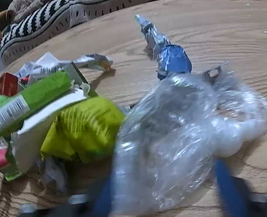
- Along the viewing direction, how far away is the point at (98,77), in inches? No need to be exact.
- Approximately 10 in.
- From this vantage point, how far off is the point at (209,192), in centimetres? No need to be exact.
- Approximately 12 cm.
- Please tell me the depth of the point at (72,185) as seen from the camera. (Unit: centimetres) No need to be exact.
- Approximately 16 cm.
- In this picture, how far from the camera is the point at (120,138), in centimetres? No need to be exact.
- Approximately 11 cm.
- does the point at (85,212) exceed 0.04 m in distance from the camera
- Yes.
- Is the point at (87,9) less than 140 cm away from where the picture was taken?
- Yes.
